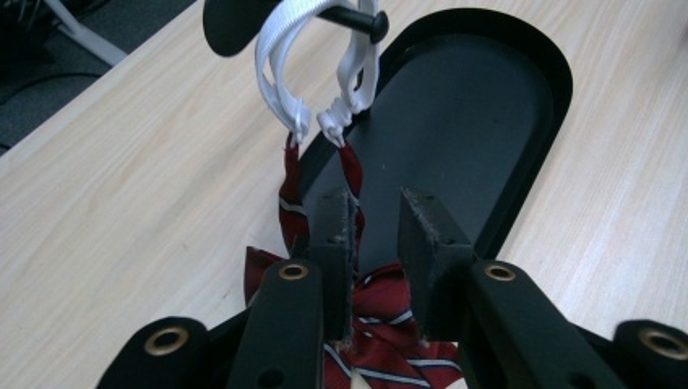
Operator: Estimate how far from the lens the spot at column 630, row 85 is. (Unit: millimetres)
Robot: 318mm.
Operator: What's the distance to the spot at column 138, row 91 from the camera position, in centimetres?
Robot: 34.2cm.
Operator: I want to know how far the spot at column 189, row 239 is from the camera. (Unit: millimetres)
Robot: 275mm.
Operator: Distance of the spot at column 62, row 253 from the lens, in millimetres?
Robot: 275mm.
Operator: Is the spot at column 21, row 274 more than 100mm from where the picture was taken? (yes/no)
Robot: Yes.
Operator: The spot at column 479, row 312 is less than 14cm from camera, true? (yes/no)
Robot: Yes.
